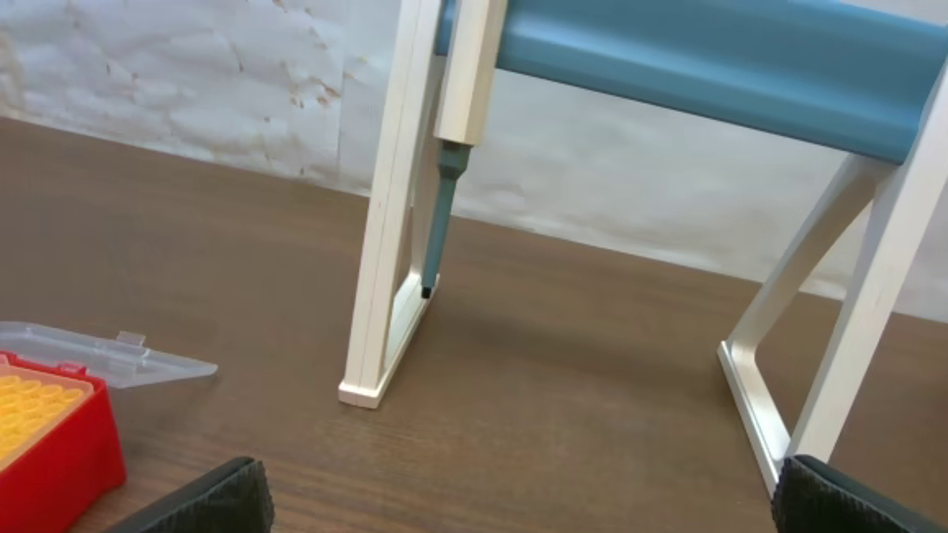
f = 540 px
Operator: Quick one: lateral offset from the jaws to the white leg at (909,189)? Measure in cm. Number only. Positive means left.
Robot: -20.8
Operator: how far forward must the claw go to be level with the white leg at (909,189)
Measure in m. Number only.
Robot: 0.215
